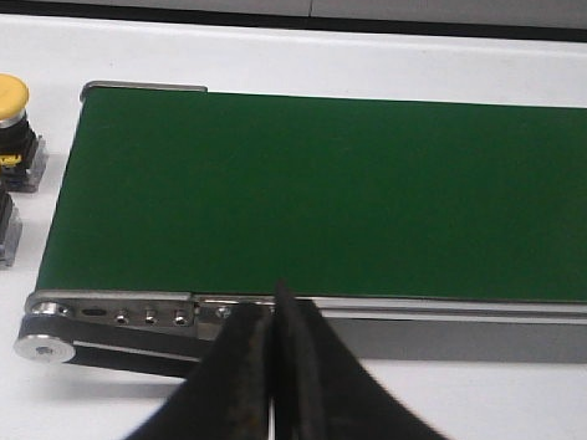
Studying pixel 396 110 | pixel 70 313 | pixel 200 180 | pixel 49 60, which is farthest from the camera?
pixel 49 60

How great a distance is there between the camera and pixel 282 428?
0.341 ft

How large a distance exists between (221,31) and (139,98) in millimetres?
191

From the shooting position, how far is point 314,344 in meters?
0.092

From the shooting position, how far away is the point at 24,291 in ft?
1.228

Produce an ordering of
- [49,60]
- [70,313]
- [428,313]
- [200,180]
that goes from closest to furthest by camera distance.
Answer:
[70,313] → [428,313] → [200,180] → [49,60]

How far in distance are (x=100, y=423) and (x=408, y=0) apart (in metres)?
0.430

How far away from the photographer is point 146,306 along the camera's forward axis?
301mm

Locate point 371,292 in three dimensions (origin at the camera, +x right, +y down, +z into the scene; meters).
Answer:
(0.040, 0.037, 0.318)

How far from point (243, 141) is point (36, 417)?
192 millimetres

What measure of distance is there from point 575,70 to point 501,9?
86mm

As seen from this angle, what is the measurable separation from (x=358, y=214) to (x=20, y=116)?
0.717 feet

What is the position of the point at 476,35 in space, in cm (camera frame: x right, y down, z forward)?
(17.3, -17.4, 58.4)

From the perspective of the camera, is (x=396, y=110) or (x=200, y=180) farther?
(x=396, y=110)

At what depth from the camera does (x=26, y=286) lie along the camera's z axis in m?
0.377

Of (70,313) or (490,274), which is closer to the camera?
(70,313)

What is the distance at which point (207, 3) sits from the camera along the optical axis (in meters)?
0.544

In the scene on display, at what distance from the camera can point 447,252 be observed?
0.339m

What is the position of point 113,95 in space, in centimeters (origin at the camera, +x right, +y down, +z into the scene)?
(-11.4, -7.9, 38.4)

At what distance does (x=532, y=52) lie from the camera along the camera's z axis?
0.576 meters

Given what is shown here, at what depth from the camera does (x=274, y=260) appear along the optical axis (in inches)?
12.69

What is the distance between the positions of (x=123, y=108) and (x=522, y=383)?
294 millimetres

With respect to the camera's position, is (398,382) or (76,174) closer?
(76,174)
